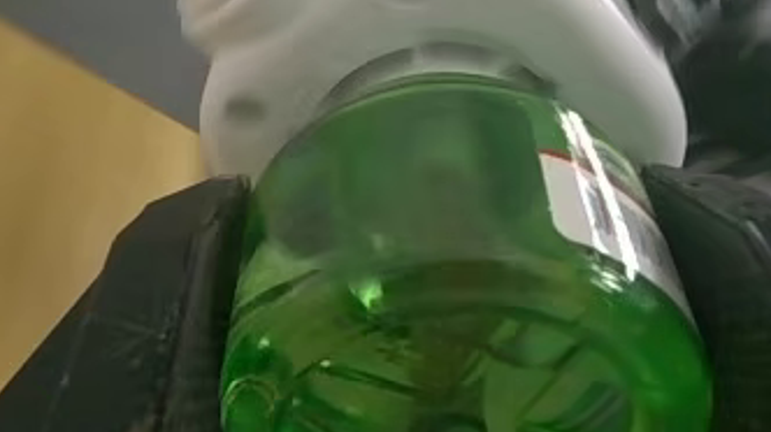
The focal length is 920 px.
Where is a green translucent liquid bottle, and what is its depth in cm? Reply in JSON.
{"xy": [465, 349], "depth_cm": 7.6}
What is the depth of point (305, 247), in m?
0.08
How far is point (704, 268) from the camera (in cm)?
8.1
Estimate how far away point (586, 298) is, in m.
0.07
